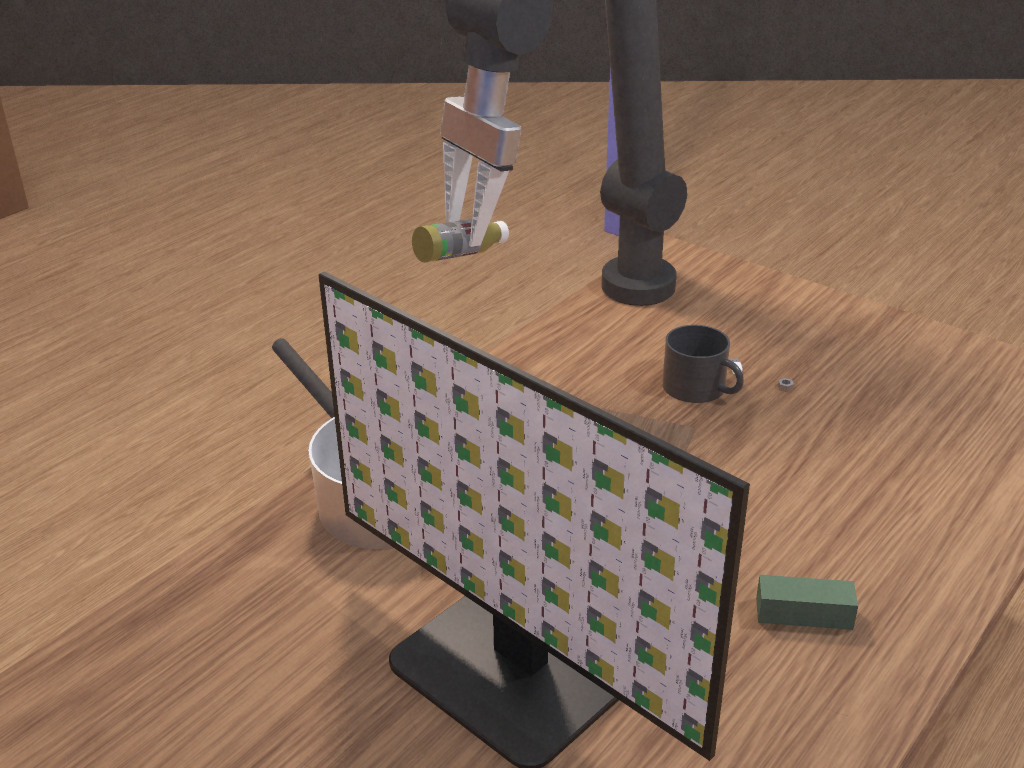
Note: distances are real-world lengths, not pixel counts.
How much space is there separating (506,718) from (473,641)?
0.111m

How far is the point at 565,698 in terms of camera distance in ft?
3.937

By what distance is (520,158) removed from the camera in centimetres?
401.5

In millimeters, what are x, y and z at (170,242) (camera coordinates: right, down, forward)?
(-1017, -421, 3509)

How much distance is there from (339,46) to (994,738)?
3562 mm

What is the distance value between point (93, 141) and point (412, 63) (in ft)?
4.079

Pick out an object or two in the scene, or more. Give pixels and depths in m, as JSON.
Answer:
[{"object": "bottle", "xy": [453, 240], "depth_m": 1.586}, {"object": "block", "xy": [806, 602], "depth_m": 1.276}]

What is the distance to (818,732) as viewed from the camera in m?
1.173

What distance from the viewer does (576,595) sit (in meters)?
1.092

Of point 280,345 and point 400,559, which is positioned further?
point 280,345

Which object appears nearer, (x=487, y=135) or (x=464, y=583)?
(x=464, y=583)

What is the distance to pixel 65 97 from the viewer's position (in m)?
4.562

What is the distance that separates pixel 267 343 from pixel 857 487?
6.151 feet

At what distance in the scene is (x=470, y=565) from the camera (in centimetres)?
120.0

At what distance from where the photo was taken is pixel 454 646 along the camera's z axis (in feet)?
4.139

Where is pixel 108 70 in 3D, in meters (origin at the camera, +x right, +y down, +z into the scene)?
(-1.589, -1.235, 4.641)

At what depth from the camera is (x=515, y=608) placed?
3.853ft

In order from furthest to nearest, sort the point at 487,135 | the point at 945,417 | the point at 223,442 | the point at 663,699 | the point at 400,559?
1. the point at 223,442
2. the point at 945,417
3. the point at 487,135
4. the point at 400,559
5. the point at 663,699
